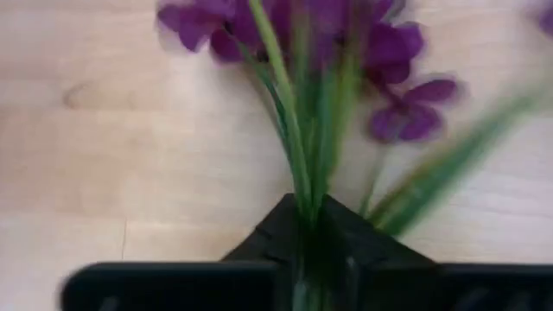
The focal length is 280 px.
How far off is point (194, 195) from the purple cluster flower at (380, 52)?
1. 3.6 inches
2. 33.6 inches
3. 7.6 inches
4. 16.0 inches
1
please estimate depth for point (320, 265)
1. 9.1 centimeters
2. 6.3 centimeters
1
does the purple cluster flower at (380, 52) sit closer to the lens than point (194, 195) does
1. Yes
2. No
1
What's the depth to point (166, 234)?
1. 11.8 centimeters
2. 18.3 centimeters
1
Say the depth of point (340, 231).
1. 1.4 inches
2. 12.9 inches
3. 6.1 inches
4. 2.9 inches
4
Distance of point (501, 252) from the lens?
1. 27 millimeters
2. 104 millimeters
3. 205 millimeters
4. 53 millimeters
2
